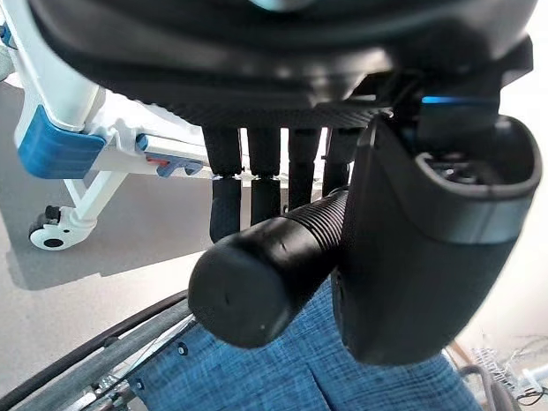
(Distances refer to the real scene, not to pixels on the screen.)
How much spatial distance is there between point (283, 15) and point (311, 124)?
0.133ft

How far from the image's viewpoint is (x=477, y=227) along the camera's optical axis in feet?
0.13

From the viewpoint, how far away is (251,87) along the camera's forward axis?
44mm

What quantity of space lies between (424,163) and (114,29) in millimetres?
49

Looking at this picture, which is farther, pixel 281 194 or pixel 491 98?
pixel 281 194

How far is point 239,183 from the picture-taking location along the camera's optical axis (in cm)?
13.4

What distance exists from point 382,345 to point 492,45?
5.9cm

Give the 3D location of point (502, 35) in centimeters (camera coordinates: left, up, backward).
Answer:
(-3.4, 2.5, -3.9)

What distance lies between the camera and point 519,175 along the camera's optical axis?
0.137ft

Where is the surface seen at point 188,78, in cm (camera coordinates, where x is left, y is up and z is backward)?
(1.3, 1.9, -4.3)

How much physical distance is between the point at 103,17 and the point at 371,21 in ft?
0.12

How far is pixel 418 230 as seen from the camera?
4.4 centimetres

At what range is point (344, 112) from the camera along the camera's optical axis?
67 millimetres

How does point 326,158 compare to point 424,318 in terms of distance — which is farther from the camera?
point 326,158

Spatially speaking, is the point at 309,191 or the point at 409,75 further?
the point at 309,191

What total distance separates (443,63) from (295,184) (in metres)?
0.10

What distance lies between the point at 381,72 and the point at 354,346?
60mm

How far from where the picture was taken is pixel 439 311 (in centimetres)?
4.9

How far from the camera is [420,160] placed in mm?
43

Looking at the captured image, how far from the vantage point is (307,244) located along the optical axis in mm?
63

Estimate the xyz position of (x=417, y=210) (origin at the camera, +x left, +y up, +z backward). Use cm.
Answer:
(-2.4, -0.1, -4.3)
